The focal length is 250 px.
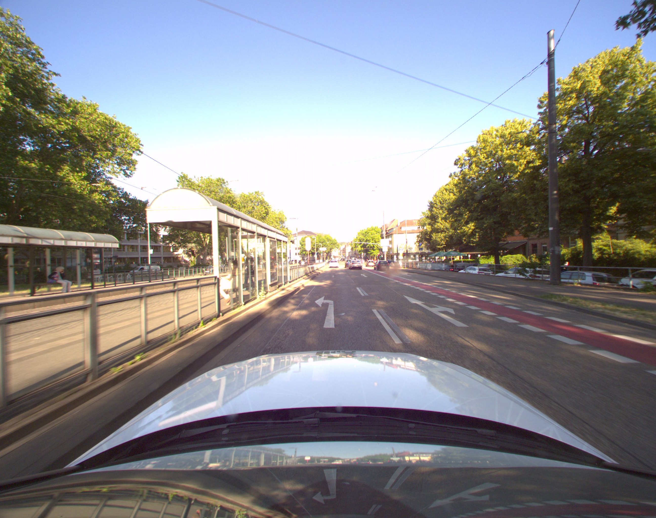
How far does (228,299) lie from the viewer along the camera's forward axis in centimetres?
718

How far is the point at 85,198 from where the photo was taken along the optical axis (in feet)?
66.9

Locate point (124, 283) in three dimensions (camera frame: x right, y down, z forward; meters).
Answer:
(-13.88, 1.70, 16.37)

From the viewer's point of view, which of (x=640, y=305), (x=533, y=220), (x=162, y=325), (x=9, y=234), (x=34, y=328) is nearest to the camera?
(x=162, y=325)

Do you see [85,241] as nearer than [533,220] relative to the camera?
Yes

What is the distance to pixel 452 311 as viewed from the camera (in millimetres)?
7114

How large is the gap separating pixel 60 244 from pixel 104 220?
68.4 feet

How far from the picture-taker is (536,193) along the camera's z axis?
67.3 feet

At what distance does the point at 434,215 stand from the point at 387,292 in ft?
160

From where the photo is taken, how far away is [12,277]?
10753mm

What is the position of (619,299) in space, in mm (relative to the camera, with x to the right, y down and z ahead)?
(9116, 1316, 7810)

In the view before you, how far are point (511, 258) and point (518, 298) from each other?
3561cm

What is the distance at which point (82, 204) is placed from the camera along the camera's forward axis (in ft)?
67.0

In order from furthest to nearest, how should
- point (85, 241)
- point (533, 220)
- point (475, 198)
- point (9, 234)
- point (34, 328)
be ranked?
point (475, 198)
point (533, 220)
point (85, 241)
point (9, 234)
point (34, 328)

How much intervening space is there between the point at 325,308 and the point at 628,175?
888 inches

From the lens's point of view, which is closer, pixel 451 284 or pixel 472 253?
pixel 451 284

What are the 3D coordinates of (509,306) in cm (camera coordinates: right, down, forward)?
(558, 152, 775)

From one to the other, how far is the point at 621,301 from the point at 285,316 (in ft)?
33.1

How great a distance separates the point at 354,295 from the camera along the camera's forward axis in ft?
34.3

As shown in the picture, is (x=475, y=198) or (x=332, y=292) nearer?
(x=332, y=292)

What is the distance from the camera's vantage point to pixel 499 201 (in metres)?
27.7

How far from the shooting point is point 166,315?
5867 mm

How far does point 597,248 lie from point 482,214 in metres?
10.6
